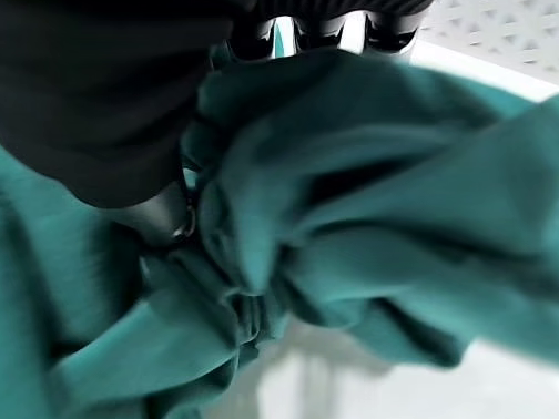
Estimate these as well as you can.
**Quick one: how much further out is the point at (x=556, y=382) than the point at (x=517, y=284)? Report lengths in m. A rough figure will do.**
0.07

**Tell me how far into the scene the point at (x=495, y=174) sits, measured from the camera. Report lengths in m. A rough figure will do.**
0.07

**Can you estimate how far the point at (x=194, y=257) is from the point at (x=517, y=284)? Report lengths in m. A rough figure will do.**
0.08

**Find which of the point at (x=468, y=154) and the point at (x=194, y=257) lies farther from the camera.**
point at (x=194, y=257)

